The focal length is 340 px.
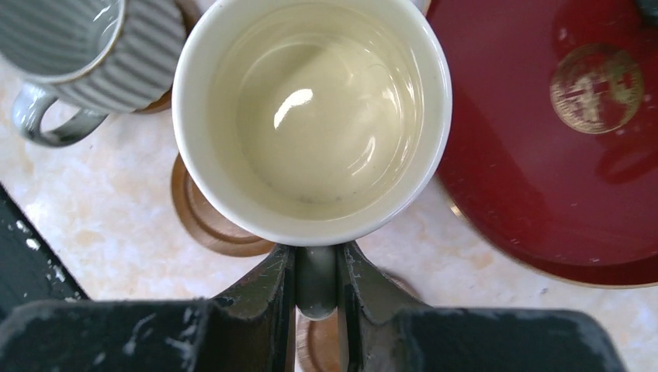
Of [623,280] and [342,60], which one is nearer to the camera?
[342,60]

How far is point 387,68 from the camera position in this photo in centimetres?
12.3

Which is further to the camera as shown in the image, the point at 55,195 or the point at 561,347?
the point at 55,195

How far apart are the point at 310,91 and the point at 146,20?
131 millimetres

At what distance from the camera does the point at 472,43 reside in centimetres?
25.9

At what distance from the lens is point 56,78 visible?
181 millimetres

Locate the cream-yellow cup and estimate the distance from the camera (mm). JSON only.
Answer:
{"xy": [310, 116], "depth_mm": 133}

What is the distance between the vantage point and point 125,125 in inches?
10.58

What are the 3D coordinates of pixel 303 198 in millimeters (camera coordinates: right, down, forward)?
(-11, 4, 136)

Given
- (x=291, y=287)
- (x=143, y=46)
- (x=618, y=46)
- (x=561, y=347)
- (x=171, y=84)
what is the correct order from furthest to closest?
1. (x=618, y=46)
2. (x=171, y=84)
3. (x=143, y=46)
4. (x=291, y=287)
5. (x=561, y=347)

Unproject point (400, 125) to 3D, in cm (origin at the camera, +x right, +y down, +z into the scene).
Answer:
(2.7, -2.3, 12.6)

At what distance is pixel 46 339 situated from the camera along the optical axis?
3.1 cm

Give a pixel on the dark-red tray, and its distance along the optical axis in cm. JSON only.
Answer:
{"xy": [559, 194], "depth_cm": 26.3}

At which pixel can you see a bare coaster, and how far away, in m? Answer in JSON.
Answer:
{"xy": [203, 221], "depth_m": 0.263}

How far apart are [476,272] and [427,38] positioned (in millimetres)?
221

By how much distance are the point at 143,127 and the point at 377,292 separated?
0.852 feet

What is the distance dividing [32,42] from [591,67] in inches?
15.62

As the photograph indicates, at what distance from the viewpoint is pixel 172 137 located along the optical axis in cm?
26.9

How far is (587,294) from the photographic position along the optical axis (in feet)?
0.885

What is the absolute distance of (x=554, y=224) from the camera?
0.264 meters
